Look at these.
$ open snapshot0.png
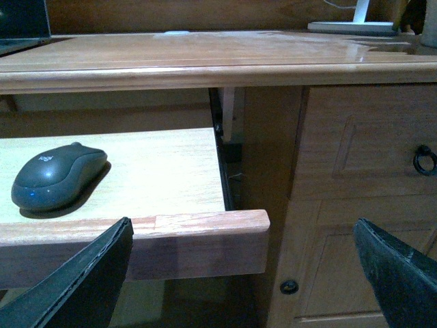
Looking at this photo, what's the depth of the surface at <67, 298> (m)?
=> 0.064 m
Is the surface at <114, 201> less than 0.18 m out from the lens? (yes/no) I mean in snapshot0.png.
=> no
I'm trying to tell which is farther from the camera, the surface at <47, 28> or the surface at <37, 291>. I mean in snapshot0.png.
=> the surface at <47, 28>
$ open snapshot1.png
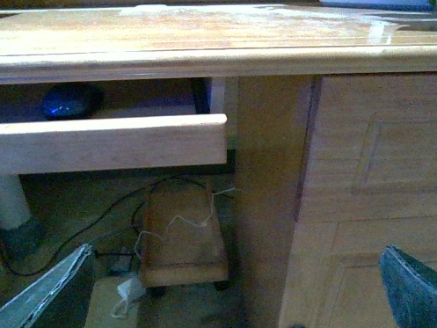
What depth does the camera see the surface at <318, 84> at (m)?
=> 0.370 m
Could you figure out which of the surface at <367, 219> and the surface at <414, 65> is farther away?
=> the surface at <367, 219>
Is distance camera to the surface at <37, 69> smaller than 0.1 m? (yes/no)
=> no
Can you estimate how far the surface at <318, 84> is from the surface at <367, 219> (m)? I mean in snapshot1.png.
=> 0.201 m
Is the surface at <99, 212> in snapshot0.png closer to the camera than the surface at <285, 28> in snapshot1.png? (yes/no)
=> yes
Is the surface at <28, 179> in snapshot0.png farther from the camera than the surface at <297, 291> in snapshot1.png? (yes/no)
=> no
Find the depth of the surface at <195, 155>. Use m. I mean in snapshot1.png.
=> 0.331 m
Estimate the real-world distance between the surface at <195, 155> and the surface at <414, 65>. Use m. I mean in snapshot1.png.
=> 0.236 m
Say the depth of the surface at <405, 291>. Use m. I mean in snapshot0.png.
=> 0.077 m
